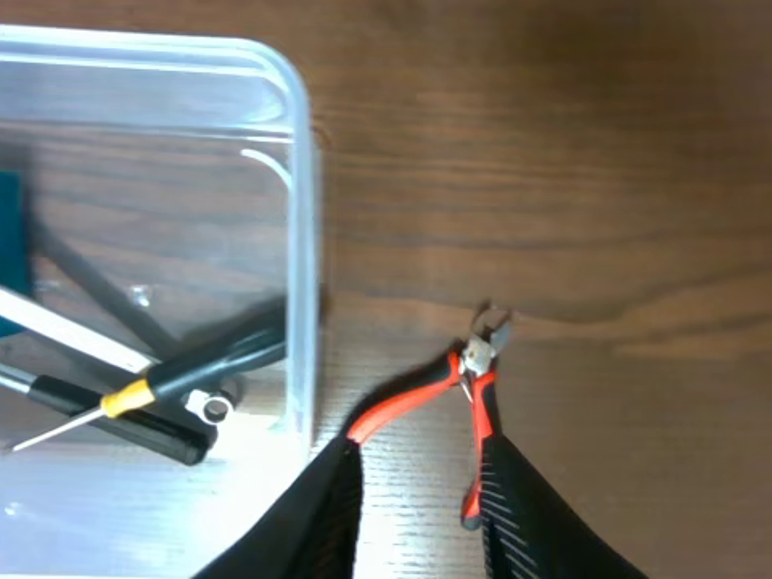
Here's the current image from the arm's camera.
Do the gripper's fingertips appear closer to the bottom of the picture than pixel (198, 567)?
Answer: no
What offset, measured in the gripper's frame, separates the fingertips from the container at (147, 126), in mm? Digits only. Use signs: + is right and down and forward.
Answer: (-127, -38, 183)
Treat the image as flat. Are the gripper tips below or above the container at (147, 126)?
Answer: below
